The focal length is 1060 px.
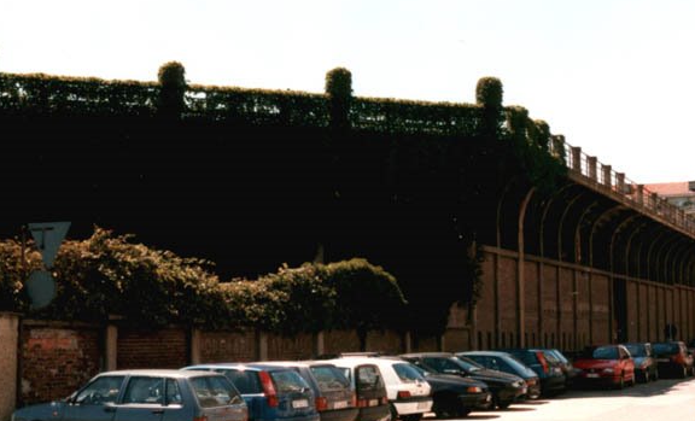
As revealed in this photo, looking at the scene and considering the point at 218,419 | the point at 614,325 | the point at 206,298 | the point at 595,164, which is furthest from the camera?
the point at 614,325

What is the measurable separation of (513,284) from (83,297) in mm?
27325

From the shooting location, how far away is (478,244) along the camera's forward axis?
4028 centimetres

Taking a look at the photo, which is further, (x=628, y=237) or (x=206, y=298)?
(x=628, y=237)

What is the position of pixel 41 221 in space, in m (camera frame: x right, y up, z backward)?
(-9.71, -0.34, -33.61)

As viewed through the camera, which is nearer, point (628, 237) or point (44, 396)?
point (44, 396)

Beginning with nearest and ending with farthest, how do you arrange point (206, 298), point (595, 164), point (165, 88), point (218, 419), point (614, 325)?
1. point (218, 419)
2. point (206, 298)
3. point (165, 88)
4. point (595, 164)
5. point (614, 325)

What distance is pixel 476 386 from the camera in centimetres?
2463

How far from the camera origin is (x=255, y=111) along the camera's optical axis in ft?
120

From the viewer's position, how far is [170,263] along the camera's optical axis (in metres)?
23.3

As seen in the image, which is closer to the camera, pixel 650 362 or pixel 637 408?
pixel 637 408

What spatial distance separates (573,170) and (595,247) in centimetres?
1393

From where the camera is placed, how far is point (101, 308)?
816 inches

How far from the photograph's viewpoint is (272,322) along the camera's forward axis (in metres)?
26.1

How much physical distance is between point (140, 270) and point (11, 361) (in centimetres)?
414

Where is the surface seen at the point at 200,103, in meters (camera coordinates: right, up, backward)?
(-5.01, 3.67, -36.25)

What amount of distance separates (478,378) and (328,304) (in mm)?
4689

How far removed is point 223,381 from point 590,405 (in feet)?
48.1

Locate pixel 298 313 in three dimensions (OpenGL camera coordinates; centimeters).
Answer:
(-127, -267, -2758)

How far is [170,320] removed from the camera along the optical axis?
22.6 m

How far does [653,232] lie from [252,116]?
126 feet

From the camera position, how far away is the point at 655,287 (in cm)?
7253

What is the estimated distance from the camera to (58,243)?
1813cm
